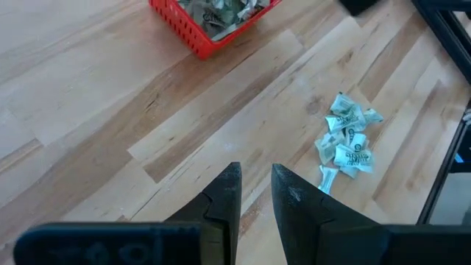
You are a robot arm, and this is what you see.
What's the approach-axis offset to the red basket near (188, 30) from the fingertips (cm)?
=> 16.8 cm.
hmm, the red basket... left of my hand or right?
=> From what I can see, left.
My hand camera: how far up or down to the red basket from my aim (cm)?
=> Looks like 7.3 cm up.
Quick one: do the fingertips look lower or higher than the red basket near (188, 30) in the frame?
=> In the frame, the fingertips appear lower than the red basket near (188, 30).
